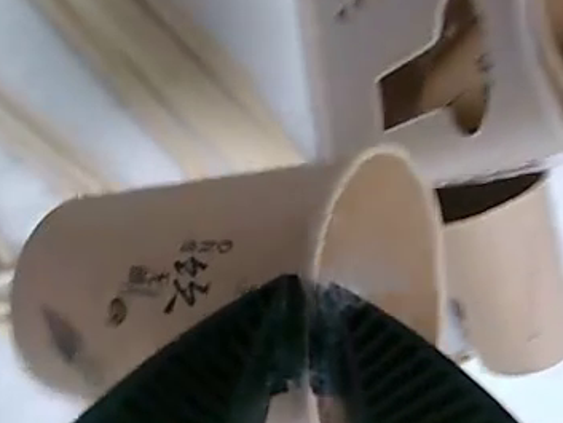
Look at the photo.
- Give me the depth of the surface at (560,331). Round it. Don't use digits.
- thirteen inches
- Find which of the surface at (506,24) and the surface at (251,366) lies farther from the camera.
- the surface at (506,24)
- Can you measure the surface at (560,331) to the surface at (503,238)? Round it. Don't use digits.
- two inches
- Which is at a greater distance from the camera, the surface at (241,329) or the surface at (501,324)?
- the surface at (501,324)
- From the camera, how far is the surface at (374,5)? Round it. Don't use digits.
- twelve inches
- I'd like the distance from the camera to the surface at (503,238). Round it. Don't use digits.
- twelve inches
